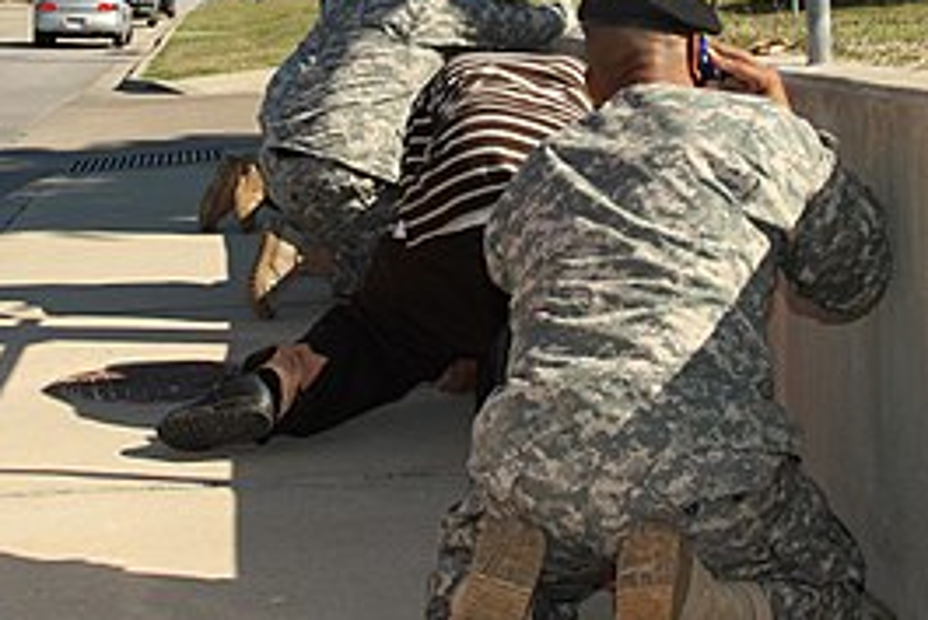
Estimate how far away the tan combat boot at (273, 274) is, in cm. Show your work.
Edge pixels: (282, 240), (260, 319)
Actual size: about 31.4 cm
Apparent size = sqrt((282 - 260)^2 + (319 - 240)^2) = 82 px
Focal length: about 2250 px
Distance from the camera = focal length * actual size / apparent size = 2250 * 31.4 / 82 = 861.6 cm
